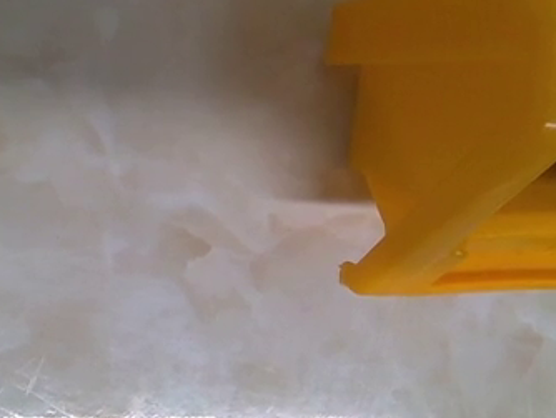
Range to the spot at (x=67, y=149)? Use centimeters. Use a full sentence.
In camera coordinates, the spot at (x=67, y=149) has a depth of 14.8 cm.
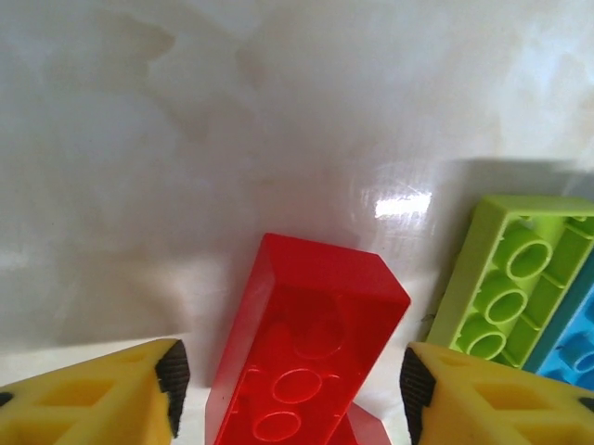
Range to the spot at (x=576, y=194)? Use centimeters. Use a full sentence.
In camera coordinates, the spot at (x=576, y=194) has a depth of 10.4 cm.
